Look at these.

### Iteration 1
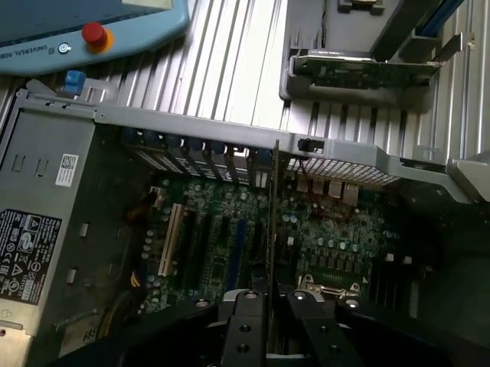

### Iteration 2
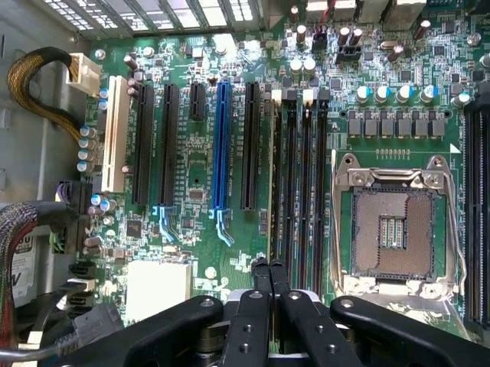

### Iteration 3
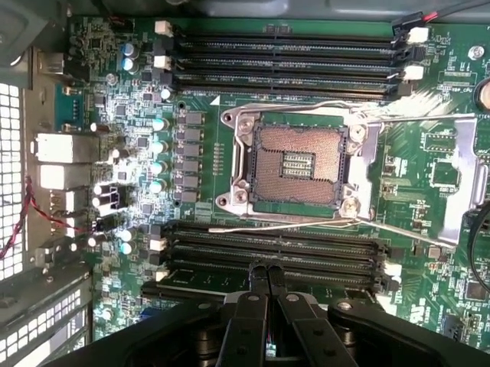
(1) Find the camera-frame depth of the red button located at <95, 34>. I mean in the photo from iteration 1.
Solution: About 15.1 inches
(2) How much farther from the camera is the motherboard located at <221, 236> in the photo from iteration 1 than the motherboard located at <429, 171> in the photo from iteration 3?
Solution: 7.1 inches
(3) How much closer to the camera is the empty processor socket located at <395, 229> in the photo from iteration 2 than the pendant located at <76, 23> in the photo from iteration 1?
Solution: 8.5 inches
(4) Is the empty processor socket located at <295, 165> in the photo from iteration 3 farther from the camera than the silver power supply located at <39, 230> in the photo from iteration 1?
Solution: No
